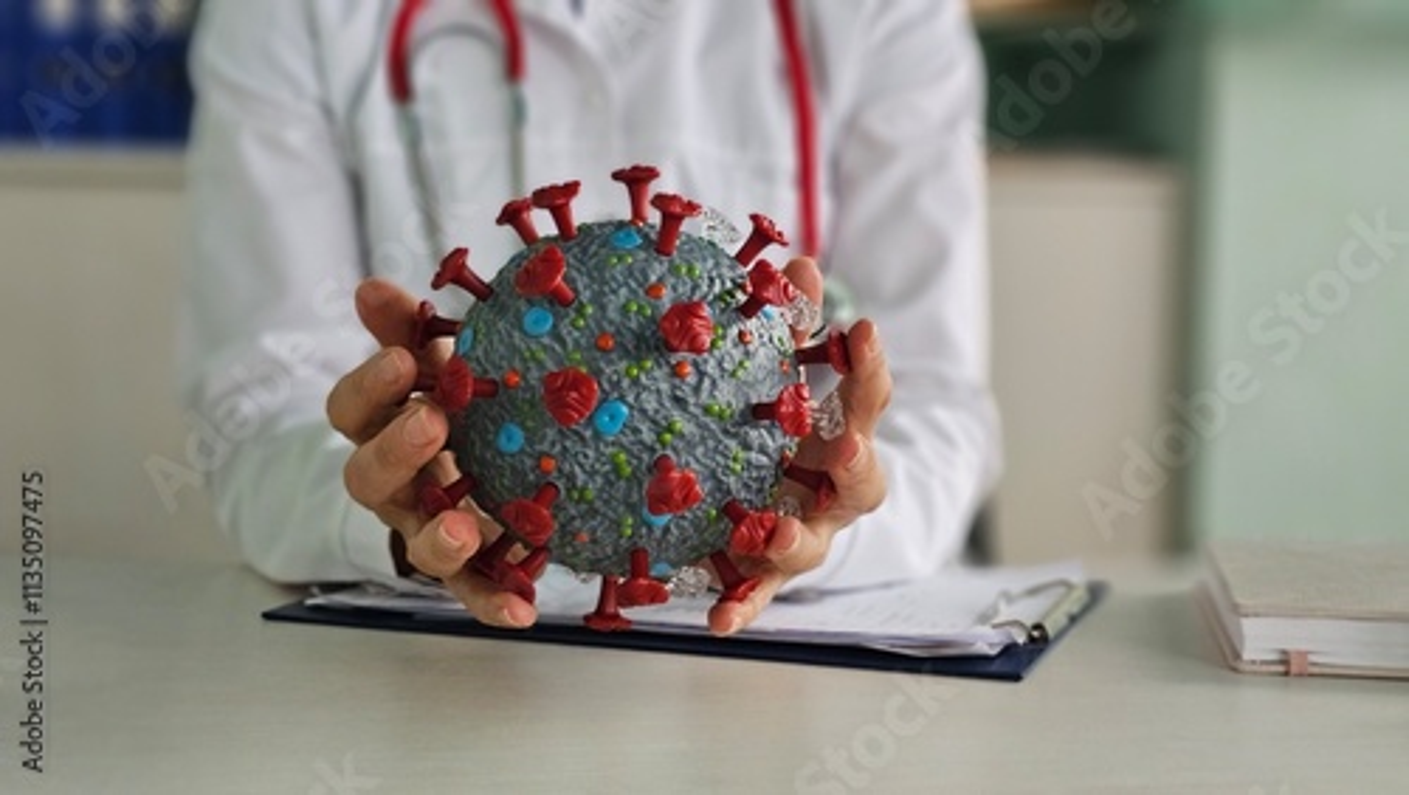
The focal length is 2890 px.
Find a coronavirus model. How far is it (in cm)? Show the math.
Location: (627, 398)
Opposite edges: (627, 624), (632, 167)
Size in pixels = √((632 - 627)² + (624 - 167)²) = 457 px
Real size ≈ 15.6 cm
Depth = focal length · real size / size in pixels = 2890 · 15.6 / 457 = 98.7 cm
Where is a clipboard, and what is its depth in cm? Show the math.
Location: (753, 649)
Opposite edges: (263, 615), (1058, 641)
Size in pixels = √((1058 - 263)² + (641 - 615)²) = 795 px
Real size ≈ 31.2 cm
Depth = focal length · real size / size in pixels = 2890 · 31.2 / 795 = 113.4 cm
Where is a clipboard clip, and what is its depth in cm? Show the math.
Location: (1038, 610)
Opposite edges: (984, 621), (1089, 599)
Size in pixels = √((1089 - 984)² + (621 - 599)²) = 107 px
Real size ≈ 4.4 cm
Depth = focal length · real size / size in pixels = 2890 · 4.4 / 107 = 118.8 cm
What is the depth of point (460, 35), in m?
1.518
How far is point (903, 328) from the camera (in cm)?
148.3
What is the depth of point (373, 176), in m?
1.504
